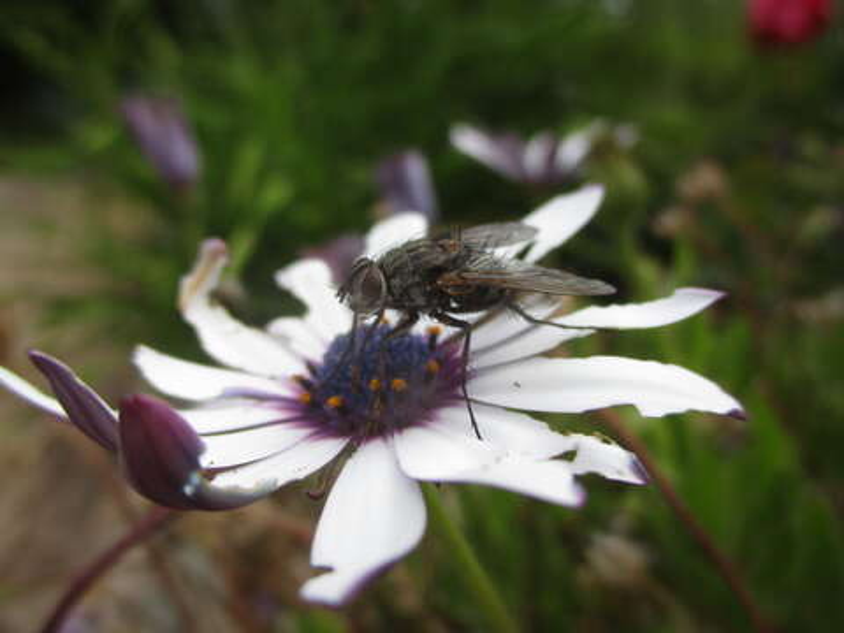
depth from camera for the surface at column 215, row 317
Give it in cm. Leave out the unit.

7

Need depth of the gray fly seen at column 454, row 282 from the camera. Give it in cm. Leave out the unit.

6

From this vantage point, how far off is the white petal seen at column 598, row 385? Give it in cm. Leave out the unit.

5

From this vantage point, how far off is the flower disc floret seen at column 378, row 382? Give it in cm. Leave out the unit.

6

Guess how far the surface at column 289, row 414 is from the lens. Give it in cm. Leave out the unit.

6

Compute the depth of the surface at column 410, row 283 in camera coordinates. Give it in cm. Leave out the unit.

6

